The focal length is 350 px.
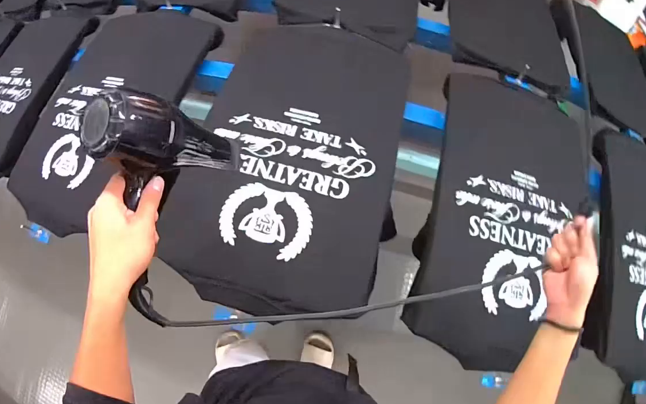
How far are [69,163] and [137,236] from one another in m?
0.569

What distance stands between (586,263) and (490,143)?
429mm

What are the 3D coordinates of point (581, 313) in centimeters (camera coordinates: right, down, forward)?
(32.6, 13.8, 33.7)

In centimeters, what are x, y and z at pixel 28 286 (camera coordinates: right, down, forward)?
(-143.2, 42.6, 124.7)

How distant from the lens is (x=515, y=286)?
24.13 inches

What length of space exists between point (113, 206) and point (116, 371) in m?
0.168

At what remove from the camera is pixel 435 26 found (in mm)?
928

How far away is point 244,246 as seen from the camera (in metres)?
0.626

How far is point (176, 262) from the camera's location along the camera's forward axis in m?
0.610

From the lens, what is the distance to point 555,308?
14.09 inches

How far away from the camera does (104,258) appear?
0.280 m

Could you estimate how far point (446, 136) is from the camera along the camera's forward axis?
2.462 feet

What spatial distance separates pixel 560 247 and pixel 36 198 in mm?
1048

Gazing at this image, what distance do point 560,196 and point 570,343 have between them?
0.469m

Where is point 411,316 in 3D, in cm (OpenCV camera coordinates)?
(16.6, 21.1, 61.6)

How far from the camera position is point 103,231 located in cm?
28.5

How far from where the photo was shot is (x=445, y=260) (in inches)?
25.09
